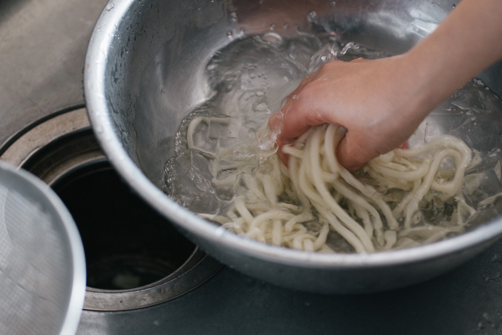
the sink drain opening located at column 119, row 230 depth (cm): 48
